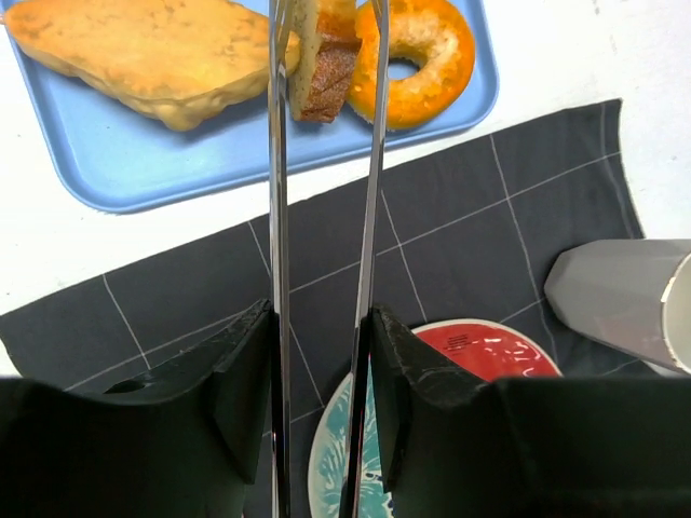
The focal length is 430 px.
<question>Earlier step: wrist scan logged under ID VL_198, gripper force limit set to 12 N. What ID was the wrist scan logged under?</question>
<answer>Logged under VL_198</answer>
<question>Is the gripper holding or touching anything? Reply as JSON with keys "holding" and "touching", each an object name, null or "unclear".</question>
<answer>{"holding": "unclear", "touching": "unclear"}</answer>
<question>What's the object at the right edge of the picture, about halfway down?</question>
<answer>It's a light grey cup lying on its side.</answer>
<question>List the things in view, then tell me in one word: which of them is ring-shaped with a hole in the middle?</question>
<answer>Bagel</answer>
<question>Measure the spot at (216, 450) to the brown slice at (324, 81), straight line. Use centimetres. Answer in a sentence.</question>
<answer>The straight-line distance between the spot at (216, 450) and the brown slice at (324, 81) is 20.4 centimeters.</answer>
